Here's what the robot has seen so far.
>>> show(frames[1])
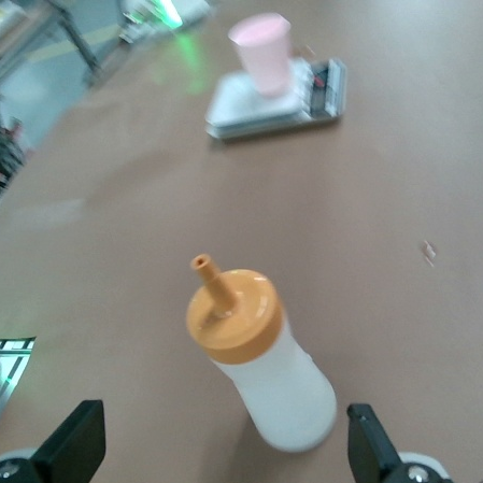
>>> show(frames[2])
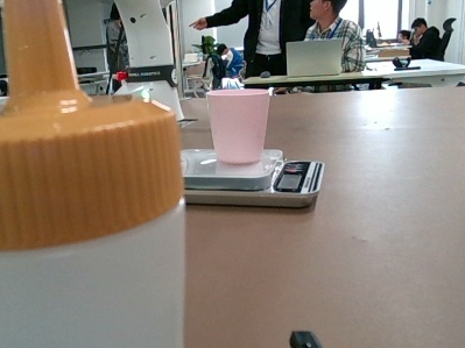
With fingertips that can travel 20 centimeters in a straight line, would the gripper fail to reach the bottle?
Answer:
No
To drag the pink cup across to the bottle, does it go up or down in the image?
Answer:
down
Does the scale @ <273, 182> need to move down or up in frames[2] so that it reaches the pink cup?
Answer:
up
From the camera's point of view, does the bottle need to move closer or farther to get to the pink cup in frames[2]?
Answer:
farther
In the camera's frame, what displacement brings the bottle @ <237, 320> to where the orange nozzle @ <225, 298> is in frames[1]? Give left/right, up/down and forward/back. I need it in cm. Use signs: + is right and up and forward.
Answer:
-0.6, +1.1, +0.0
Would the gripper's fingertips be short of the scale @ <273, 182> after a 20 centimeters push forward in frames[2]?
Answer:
Yes
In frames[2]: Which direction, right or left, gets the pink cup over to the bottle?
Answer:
left
